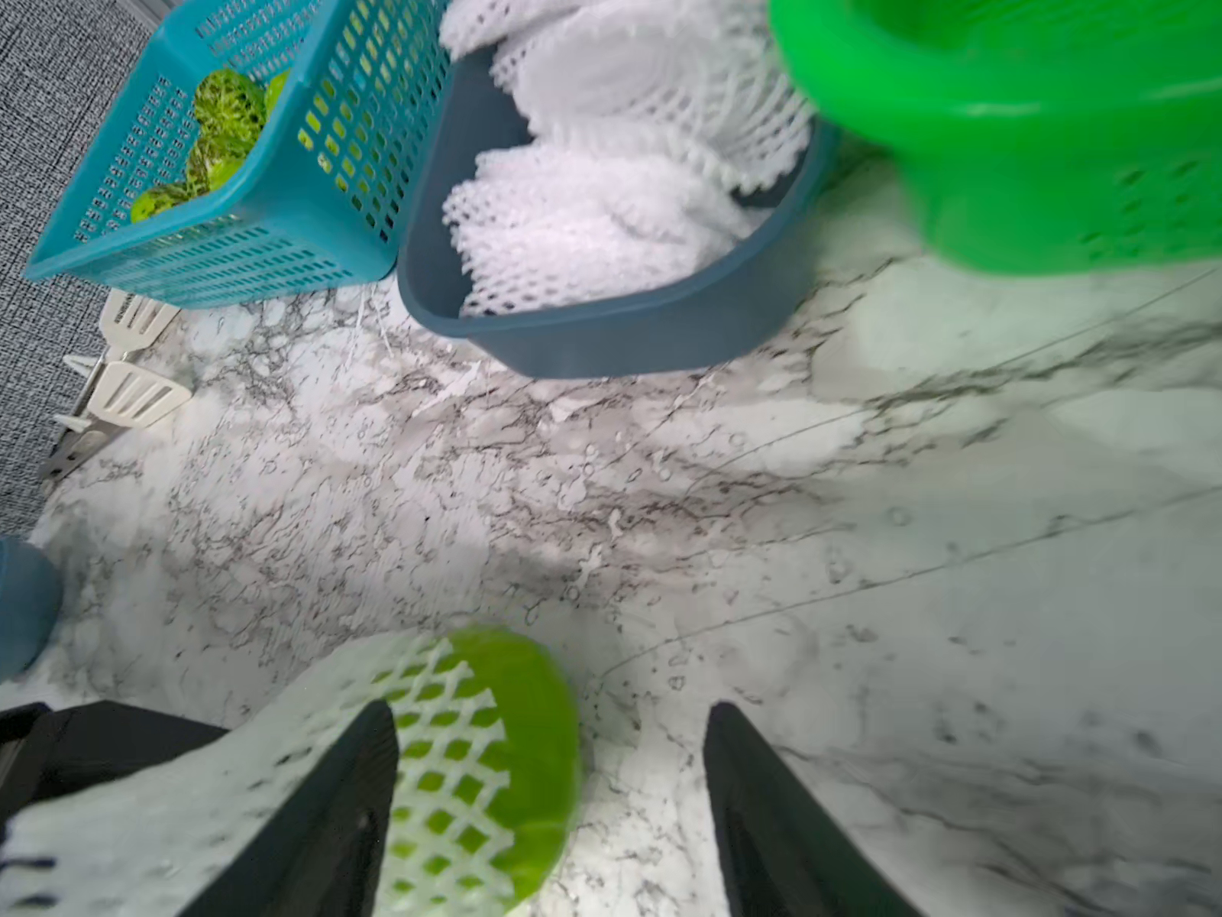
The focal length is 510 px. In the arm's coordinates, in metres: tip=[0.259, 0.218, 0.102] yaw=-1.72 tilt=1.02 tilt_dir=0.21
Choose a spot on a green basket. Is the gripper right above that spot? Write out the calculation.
Green basket: pixel (1097, 131)
Where the gripper would land: (702, 728)
Gap right in the image: about 0.104 m
Gap up in the image: about 0.084 m
Image right, in the arm's axes = (cos(yaw), sin(yaw)) = (cos(-1.72), sin(-1.72)) = (-0.149, -0.989)
Image up, in the arm's axes = (-sin(yaw), cos(yaw)) = (0.989, -0.149)
Move = gap right * image right + gap up * image up = 0.104 * (-0.149, -0.989) + 0.084 * (0.989, -0.149) = (0.068, -0.115) m
Target = tip + move = (0.259, 0.218) + (0.068, -0.115) = (0.327, 0.103) m
Length of the move = sqrt(0.068^2 + (-0.115)^2) = 0.134 m
Lined up (within 0.02 m)? 0.134 >= 0.02, so no
